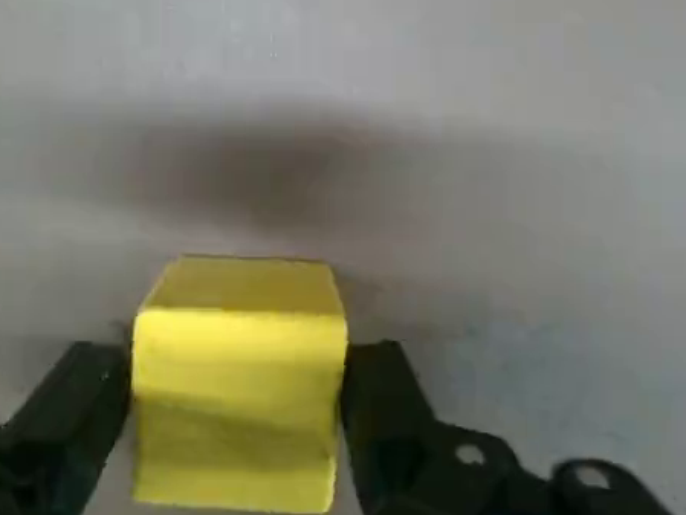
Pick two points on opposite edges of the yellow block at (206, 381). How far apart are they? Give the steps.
Actual size ~ 4.7 cm
Endpoints: (132, 378), (341, 389)
Size in the image = sqrt((341 - 132)**2 + (389 - 378)**2) = 209 px
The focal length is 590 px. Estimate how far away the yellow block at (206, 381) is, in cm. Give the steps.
Depth = focal length * actual size / size in the image = 590 * 4.7 / 209 = 13.3 cm
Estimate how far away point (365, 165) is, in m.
0.179
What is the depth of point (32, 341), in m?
0.185
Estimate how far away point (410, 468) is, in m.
0.105
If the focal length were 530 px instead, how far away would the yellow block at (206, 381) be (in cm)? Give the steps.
Depth = focal length * actual size / size in the image = 530 * 4.7 / 209 = 11.9 cm
